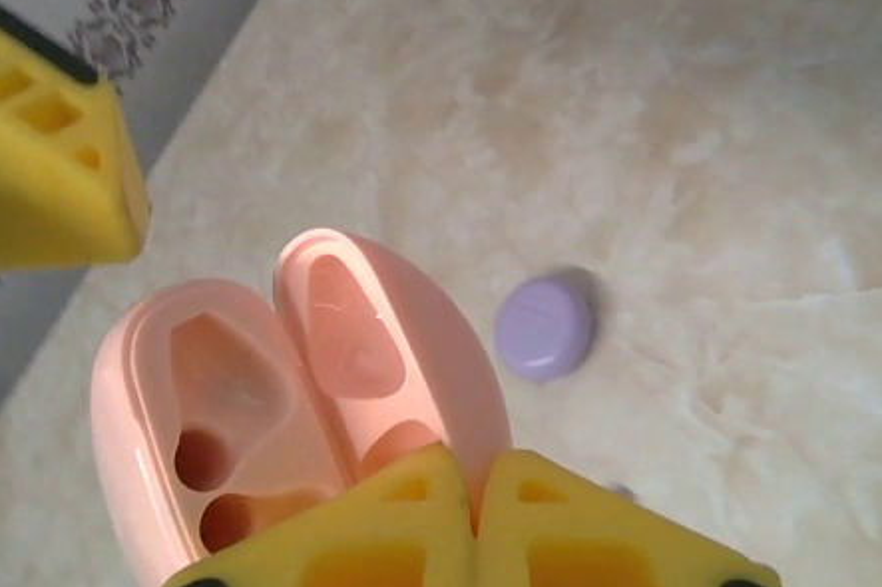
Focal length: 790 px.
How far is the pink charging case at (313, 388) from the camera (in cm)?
9.5
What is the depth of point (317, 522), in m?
0.074
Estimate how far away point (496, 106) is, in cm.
48.0
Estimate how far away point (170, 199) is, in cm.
66.7
